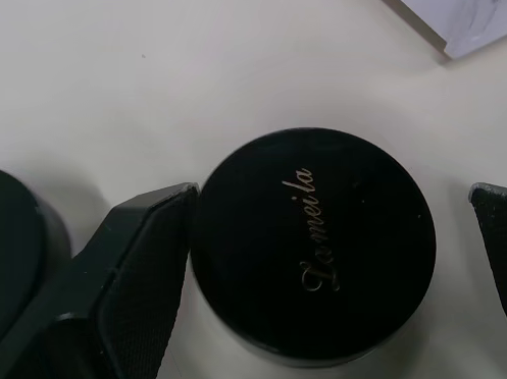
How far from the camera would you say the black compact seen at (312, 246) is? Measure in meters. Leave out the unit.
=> 0.088
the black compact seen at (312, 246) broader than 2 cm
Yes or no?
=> Yes.
